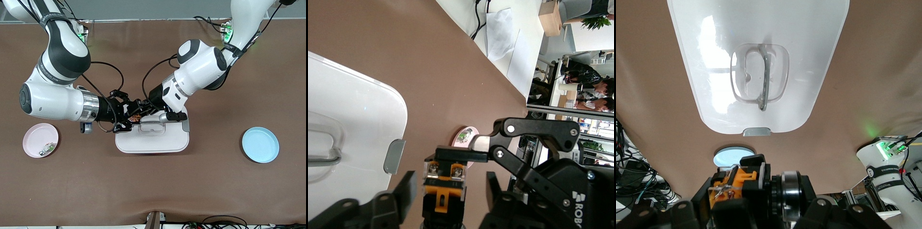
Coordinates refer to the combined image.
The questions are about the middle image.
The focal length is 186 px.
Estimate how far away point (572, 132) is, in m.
0.146
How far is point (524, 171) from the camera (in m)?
0.138
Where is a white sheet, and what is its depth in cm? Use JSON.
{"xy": [500, 33], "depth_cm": 85.1}
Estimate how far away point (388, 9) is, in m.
0.437
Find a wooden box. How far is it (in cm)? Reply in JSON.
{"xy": [551, 16], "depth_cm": 119.7}
